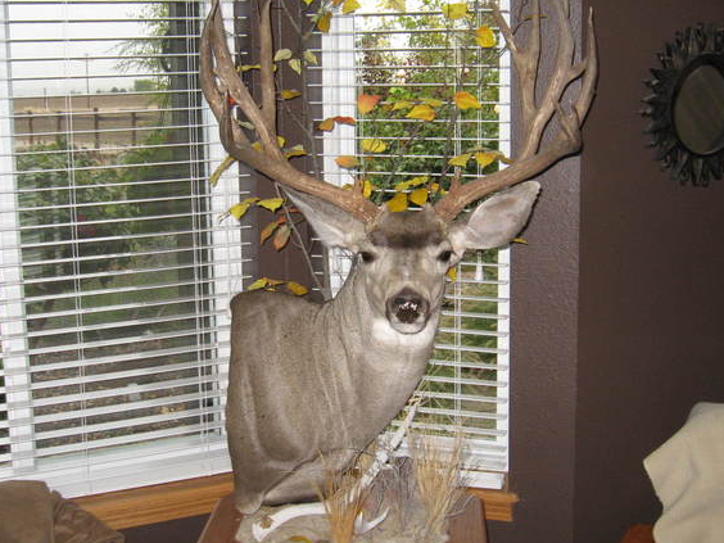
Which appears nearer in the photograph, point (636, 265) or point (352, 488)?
point (352, 488)

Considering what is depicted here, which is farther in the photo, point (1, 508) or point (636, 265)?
point (636, 265)

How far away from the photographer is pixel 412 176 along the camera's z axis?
276 cm

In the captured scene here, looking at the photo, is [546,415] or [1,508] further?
[546,415]

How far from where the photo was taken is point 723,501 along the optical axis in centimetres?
210

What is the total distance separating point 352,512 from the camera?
6.75 feet

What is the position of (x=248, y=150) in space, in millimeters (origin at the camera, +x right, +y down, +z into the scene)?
(-288, -307, 2065)

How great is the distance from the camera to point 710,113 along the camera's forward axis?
2.70 metres

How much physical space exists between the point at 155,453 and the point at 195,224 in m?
0.81

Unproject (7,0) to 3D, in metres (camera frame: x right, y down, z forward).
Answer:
(-1.08, -0.82, 2.47)

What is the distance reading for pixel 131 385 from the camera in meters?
2.79

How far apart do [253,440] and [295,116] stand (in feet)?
3.54

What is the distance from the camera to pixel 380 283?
6.43 feet

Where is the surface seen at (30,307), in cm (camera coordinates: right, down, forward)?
(-108, 12, 267)

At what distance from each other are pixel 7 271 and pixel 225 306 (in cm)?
71

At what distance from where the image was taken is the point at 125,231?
8.96 ft

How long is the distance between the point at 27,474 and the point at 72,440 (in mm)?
203

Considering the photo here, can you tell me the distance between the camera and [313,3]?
270 centimetres

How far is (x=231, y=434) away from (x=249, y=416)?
84 mm

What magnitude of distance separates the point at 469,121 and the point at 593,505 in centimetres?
132

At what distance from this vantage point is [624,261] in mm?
2599
